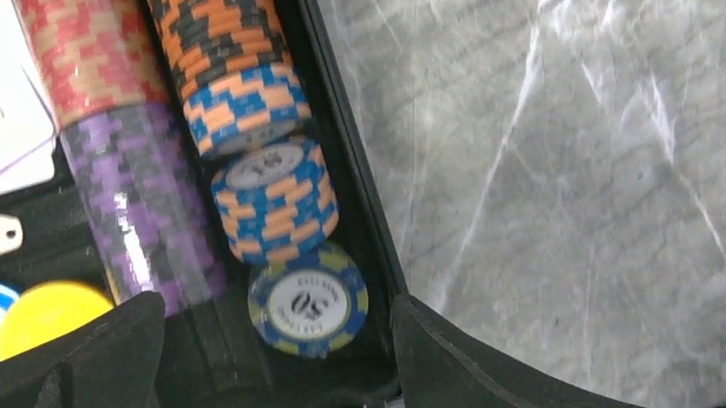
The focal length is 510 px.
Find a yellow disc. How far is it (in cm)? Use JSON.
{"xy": [58, 306], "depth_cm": 19.1}
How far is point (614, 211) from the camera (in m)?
0.193
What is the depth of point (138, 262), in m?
0.162
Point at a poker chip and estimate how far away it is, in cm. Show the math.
Location: (308, 295)
Endpoints: (255, 326), (365, 284)
Size in the image = √((365 − 255)² + (326 − 284)²) = 118 px
Physical size ≈ 4.0 cm
Distance = focal length × physical size ÷ size in the image = 510 × 4.0 ÷ 118 = 17.3 cm
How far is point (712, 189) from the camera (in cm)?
18.9
